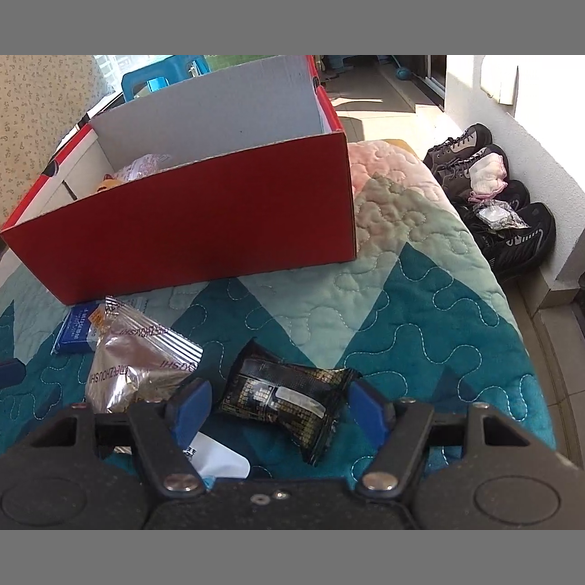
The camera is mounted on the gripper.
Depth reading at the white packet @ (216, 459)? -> 162 mm.
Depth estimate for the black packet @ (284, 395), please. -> 164 mm.
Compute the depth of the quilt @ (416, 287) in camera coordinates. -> 226 mm.
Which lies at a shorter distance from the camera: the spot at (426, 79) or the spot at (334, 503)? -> The spot at (334, 503).
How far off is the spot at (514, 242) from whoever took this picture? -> 515 mm.
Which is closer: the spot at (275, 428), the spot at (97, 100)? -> The spot at (275, 428).
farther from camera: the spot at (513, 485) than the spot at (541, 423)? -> No.
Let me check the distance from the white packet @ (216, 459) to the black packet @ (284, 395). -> 52 mm.
